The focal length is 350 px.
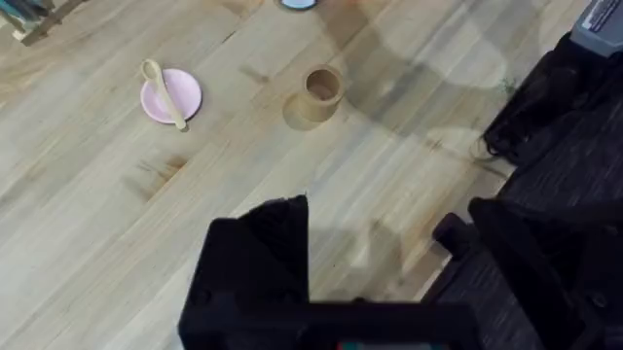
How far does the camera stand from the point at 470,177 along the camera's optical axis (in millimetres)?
519

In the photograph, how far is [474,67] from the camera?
558 millimetres

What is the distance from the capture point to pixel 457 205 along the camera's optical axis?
508 mm

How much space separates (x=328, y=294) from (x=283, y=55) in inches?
13.56

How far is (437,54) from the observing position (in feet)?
1.820

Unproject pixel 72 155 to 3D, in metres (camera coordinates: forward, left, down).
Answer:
(0.463, 0.309, -0.031)

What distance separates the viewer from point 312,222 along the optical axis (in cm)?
47.9

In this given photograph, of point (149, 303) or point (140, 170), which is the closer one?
point (149, 303)

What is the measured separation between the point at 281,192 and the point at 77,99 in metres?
0.303

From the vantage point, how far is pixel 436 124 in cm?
53.0

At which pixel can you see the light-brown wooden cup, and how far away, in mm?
[321,89], 497 mm

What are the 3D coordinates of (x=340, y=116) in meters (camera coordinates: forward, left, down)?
(0.516, -0.046, -0.091)

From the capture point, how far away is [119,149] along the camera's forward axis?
0.471 metres

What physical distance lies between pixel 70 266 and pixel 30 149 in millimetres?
163

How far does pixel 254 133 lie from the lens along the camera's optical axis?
49.6 cm

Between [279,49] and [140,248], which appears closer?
[140,248]

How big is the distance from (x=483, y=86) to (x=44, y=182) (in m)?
0.636
